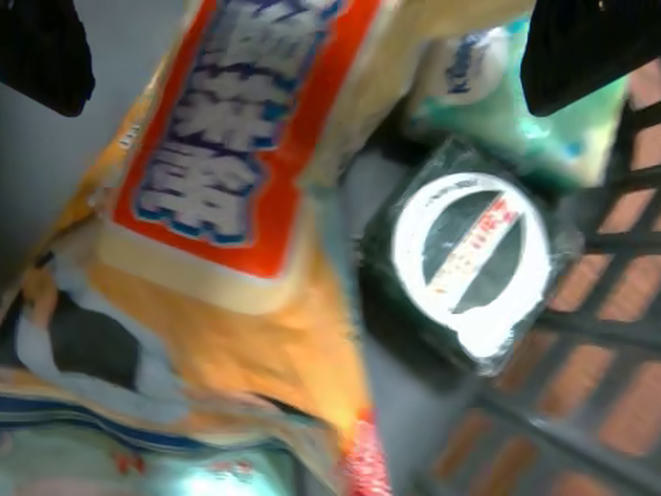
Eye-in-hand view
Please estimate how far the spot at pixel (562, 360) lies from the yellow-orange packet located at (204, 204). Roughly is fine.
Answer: About 12 cm
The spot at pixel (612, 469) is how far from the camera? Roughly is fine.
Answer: About 11 cm
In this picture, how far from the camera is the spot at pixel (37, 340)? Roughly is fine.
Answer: About 10 cm
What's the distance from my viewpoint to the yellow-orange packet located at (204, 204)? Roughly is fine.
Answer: About 8 cm
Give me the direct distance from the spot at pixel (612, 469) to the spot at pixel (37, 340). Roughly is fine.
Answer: About 14 cm
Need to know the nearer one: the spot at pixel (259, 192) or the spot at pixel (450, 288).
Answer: The spot at pixel (259, 192)
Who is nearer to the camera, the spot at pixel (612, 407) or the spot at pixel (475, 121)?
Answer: The spot at pixel (612, 407)
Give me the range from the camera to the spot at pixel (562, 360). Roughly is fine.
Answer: About 14 cm
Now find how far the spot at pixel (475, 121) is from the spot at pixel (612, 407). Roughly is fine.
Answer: About 10 cm
